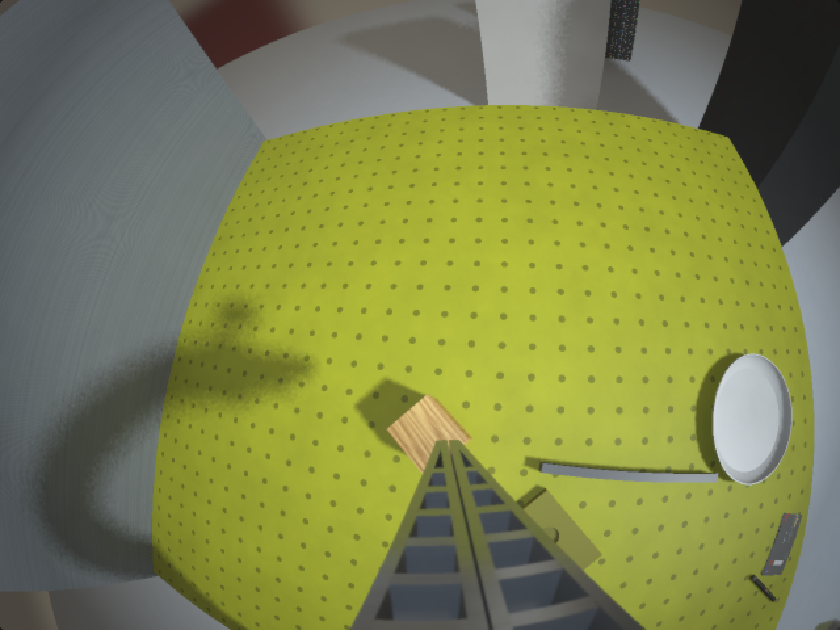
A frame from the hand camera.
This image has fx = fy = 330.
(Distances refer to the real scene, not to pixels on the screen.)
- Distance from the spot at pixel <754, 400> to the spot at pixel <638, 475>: 19cm
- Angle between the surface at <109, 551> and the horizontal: 90 deg
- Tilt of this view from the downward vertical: 25 deg
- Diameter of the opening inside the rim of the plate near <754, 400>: 15cm
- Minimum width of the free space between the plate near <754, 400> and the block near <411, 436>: 27cm
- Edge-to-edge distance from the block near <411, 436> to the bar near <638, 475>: 7cm
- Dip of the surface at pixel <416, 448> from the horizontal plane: 0 deg
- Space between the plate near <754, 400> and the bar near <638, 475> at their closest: 1cm
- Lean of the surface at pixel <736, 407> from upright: 90 deg
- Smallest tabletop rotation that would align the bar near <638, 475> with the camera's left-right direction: 13 deg
